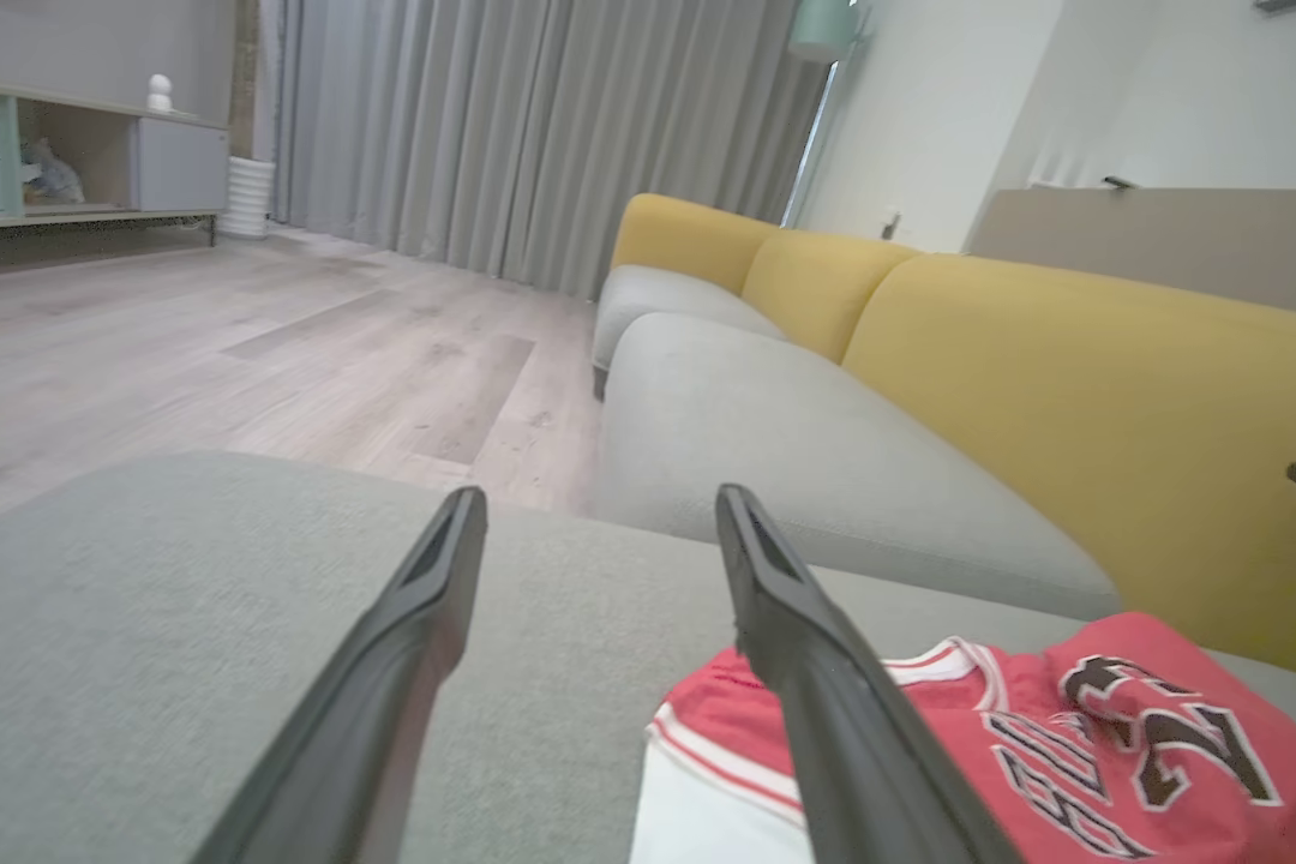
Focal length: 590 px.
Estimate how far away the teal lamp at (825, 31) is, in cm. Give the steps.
Physical span ~ 29.2 cm
Endpoints: (791, 31), (857, 31)
Apparent span = 857 - 791 = 66 px
Depth = focal length * physical span / apparent span = 590 * 29.2 / 66 = 261.0 cm
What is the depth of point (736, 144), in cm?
327.9
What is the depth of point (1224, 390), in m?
0.63
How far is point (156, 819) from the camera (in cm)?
17.1
